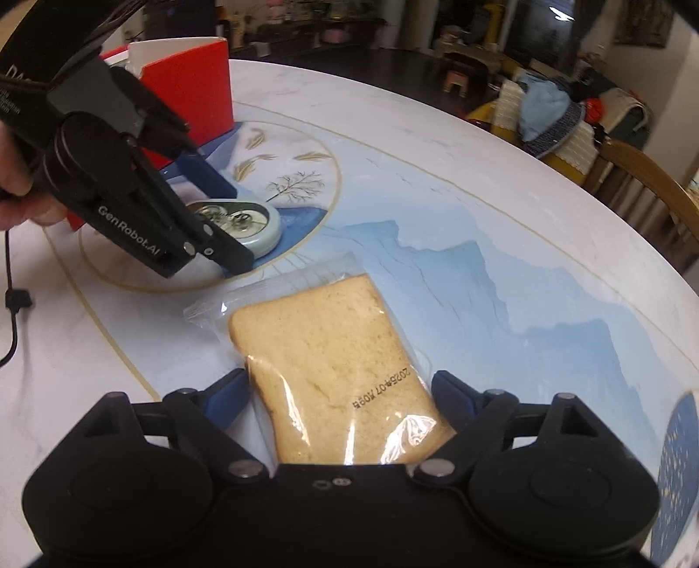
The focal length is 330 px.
the red box at [192, 88] vs the bagged bread slice at [332, 367] closest: The bagged bread slice.
pixel [351, 116] vs pixel [389, 277] closest: Pixel [389, 277].
pixel [333, 181] vs pixel [223, 510] closest: Pixel [223, 510].
pixel [597, 427] vs pixel [127, 312] closest: Pixel [597, 427].
3D distance between the red box at [192, 88] and the bagged bread slice at [332, 367]: 11.3 inches.
depth reading for pixel [481, 268]: 9.0 inches.
pixel [333, 181] distance from pixel [223, 510]: 10.5 inches.
